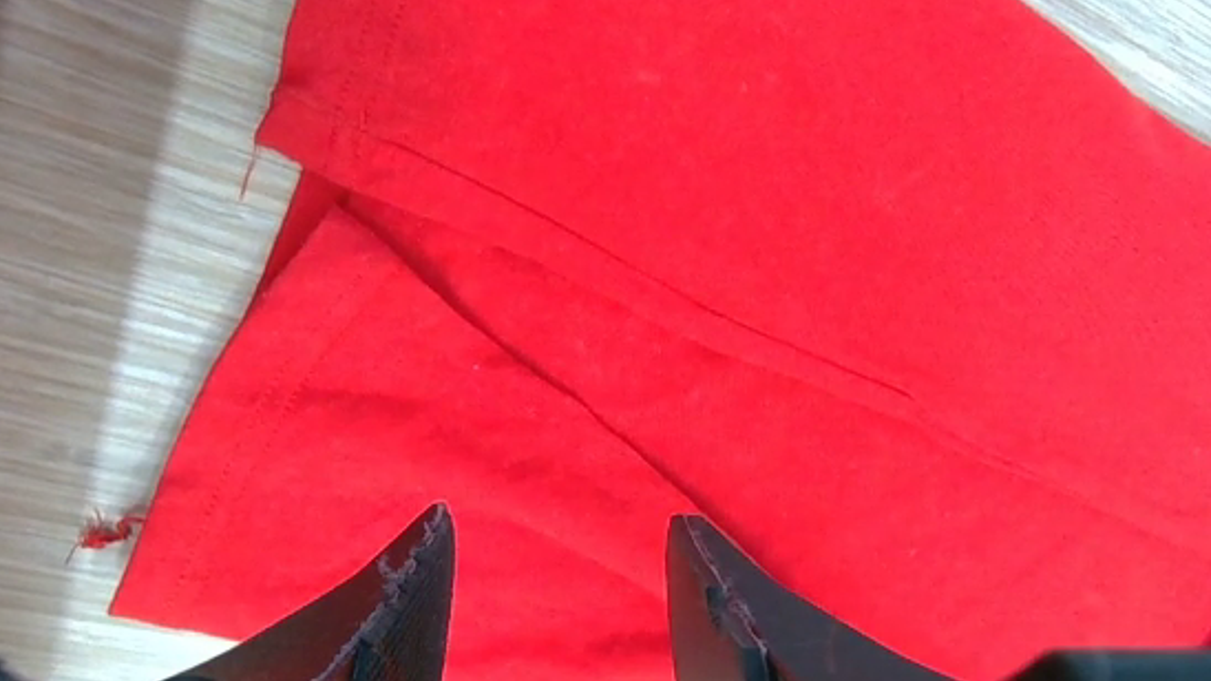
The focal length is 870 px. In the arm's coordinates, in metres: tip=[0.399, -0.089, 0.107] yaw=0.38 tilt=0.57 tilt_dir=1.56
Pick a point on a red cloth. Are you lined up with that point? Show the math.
Red cloth: pixel (708, 204)
Going straight down, the gripper lands at: (487, 376)
Offset right in the picture ≈ 0.060 m
Offset up in the picture ≈ 0.044 m
Picture right, in the arm's axes = (cos(yaw), sin(yaw)) = (cos(0.38), sin(0.38)) = (0.929, 0.371)
Picture up, in the arm's axes = (-sin(yaw), cos(yaw)) = (-0.371, 0.929)
Move = offset right * picture right + offset up * picture up = 0.060 * (0.929, 0.371) + 0.044 * (-0.371, 0.929) = (0.039, 0.063) m
New position = tip + move = (0.399, -0.089) + (0.039, 0.063) = (0.438, -0.026) m
Length of the move = sqrt(0.039^2 + 0.063^2) = 0.074 m
Lined up (within 0.02 m)? 0.074 >= 0.02, so no
